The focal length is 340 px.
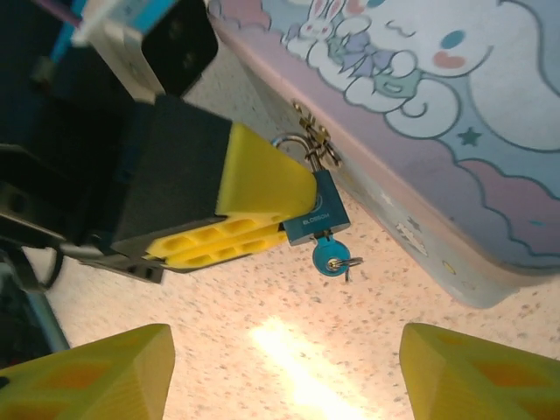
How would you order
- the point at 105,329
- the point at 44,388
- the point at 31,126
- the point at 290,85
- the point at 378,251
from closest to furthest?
the point at 44,388 → the point at 31,126 → the point at 290,85 → the point at 378,251 → the point at 105,329

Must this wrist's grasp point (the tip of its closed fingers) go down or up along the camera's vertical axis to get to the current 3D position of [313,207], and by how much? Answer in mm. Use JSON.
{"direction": "up", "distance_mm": 37}

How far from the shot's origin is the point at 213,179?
0.113 m

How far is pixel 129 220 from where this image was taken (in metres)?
0.111

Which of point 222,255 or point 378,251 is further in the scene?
point 378,251

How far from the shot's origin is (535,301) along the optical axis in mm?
161

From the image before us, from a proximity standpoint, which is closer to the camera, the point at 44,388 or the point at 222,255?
the point at 44,388

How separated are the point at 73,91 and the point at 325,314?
0.178 m

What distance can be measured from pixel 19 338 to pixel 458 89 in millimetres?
499

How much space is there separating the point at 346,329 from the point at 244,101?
0.198 m

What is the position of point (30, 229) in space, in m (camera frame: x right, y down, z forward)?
(-0.085, 0.005, 0.115)

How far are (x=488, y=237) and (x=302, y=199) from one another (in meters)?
0.062

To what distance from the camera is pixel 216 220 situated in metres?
0.112

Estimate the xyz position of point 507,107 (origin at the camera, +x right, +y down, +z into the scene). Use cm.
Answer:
(5.9, -2.8, 8.8)

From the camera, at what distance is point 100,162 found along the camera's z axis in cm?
12.6

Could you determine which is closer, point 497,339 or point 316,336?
point 497,339

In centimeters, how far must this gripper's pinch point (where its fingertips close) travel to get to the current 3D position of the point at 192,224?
4.6

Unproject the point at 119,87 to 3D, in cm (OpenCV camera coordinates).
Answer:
(-6.2, -4.9, 13.1)

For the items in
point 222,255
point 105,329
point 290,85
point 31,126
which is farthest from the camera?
point 105,329

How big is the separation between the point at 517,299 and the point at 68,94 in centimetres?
20.8

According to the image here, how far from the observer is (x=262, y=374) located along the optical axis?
236 millimetres

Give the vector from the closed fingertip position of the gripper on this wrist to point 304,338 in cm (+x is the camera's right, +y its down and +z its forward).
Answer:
(1.3, 4.7, 13.0)

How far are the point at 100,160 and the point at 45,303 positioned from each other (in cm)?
38.3

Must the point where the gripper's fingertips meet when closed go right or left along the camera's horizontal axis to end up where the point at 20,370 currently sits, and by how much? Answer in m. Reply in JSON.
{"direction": "left", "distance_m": 0.053}

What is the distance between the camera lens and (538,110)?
0.085 m

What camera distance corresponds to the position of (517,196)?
83 millimetres

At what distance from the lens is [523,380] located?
0.066 metres
